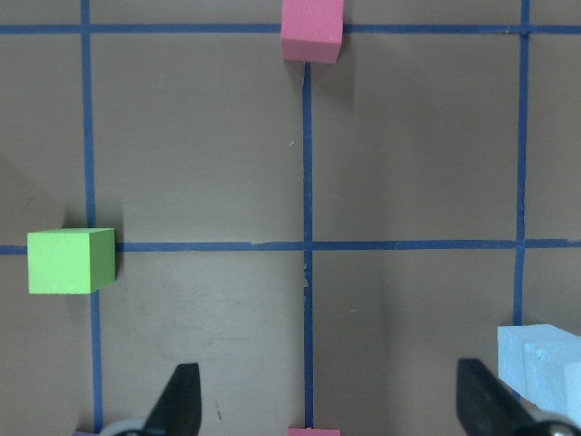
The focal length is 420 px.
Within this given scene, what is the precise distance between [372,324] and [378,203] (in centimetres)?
13.9

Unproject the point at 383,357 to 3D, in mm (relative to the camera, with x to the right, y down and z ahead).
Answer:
(103, 161, 484)

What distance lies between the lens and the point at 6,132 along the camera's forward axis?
1.529 feet

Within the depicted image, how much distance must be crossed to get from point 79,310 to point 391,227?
0.367 metres

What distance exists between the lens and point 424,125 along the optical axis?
1.554 ft

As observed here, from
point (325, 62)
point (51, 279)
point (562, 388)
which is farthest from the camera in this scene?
point (325, 62)

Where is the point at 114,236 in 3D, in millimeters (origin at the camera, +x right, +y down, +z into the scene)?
(-202, 22, 471)

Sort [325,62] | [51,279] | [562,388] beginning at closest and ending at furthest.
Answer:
1. [562,388]
2. [51,279]
3. [325,62]

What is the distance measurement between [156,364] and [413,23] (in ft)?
1.583

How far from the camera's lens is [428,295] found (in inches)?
18.97

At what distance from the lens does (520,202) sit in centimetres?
47.9

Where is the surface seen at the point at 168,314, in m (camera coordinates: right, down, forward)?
(-0.143, 0.111, 0.478)

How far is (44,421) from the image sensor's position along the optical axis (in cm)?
48.0

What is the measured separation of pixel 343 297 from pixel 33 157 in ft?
1.256

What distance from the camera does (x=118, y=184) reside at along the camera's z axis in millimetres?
471

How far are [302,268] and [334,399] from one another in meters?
0.156

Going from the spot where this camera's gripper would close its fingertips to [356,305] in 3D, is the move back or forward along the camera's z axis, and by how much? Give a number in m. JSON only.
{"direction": "forward", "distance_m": 0.320}

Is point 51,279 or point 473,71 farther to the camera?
point 473,71

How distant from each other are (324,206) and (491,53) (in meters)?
0.255

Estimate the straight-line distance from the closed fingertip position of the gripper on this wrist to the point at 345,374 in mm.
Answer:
349

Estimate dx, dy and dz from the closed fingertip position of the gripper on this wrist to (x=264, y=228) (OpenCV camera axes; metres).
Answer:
(-0.046, -0.046, 0.315)

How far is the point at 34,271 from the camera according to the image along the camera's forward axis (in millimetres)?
419

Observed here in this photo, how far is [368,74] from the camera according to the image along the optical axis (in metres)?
0.470

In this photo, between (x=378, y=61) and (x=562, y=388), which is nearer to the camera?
(x=562, y=388)

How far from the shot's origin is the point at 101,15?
0.463 meters

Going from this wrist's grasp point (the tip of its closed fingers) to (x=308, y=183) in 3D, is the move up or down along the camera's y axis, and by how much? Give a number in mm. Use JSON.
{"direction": "up", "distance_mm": 96}
